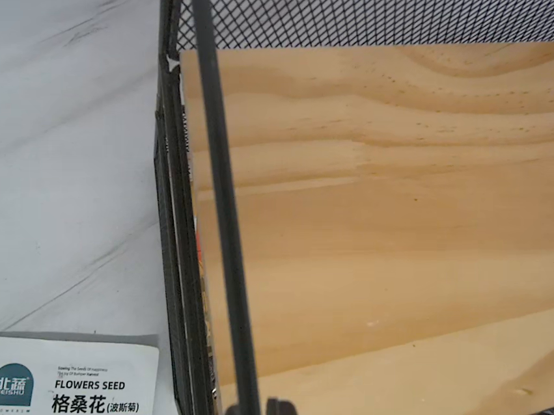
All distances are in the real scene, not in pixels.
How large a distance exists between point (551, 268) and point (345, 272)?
88 millimetres

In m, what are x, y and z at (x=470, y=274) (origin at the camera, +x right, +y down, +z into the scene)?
(0.073, 0.023, 0.178)

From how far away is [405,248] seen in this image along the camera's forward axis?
0.171 m

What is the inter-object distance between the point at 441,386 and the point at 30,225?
25.2cm

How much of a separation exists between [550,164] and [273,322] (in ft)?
0.439

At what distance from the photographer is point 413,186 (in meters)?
0.174

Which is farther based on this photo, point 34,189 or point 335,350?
point 34,189

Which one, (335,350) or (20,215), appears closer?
(335,350)

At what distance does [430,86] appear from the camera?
18.1 cm

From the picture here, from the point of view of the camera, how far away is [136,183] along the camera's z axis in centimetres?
30.4

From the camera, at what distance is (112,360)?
0.936ft

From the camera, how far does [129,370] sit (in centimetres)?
28.9

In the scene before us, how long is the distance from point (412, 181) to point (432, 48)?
0.178 feet

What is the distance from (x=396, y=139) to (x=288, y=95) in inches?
1.84

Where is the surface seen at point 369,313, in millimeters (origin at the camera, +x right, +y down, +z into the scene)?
(32, 35, 165)

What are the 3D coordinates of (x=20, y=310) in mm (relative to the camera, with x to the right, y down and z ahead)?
(-166, 62, 272)

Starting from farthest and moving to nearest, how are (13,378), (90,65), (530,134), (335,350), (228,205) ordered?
(90,65) → (13,378) → (530,134) → (335,350) → (228,205)

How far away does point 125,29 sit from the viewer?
313 mm

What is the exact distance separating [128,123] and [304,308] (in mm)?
211

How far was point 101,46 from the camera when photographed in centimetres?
30.6

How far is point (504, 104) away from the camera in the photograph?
0.190 meters

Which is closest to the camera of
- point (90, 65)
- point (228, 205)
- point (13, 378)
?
point (228, 205)

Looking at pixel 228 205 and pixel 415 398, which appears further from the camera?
pixel 415 398
